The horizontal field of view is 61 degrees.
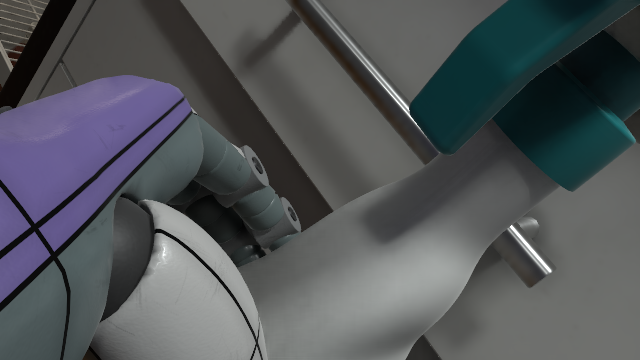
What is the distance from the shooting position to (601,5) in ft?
0.300

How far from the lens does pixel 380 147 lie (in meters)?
0.263

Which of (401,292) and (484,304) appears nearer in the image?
(401,292)

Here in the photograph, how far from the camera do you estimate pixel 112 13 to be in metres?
0.435

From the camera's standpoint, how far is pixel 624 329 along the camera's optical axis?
8.09 inches

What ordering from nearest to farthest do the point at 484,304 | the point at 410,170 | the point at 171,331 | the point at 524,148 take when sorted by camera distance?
the point at 171,331 < the point at 524,148 < the point at 484,304 < the point at 410,170

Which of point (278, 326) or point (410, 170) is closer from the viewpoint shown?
point (278, 326)

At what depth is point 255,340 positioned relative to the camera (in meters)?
0.101

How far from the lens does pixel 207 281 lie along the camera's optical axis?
0.299ft

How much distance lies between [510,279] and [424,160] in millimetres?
68

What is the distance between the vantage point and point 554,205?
0.721 feet

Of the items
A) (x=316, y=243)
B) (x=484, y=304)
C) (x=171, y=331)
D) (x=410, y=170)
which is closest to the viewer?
(x=171, y=331)

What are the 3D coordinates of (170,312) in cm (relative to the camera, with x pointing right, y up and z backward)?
(-2.4, -2.1, -8.6)

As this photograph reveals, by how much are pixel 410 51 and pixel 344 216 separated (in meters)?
0.133

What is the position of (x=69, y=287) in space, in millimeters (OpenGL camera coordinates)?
(-31, -14, -68)

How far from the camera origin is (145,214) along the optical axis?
9.1 centimetres

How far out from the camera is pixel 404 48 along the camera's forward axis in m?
0.257

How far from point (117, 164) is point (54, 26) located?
52.4 cm

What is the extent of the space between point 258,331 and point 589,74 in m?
0.091

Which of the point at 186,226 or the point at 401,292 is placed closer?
the point at 186,226

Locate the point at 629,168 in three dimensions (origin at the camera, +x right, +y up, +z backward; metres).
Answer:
(0.118, 0.004, -0.205)

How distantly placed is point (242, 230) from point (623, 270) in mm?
146

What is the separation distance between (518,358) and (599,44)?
0.495 feet
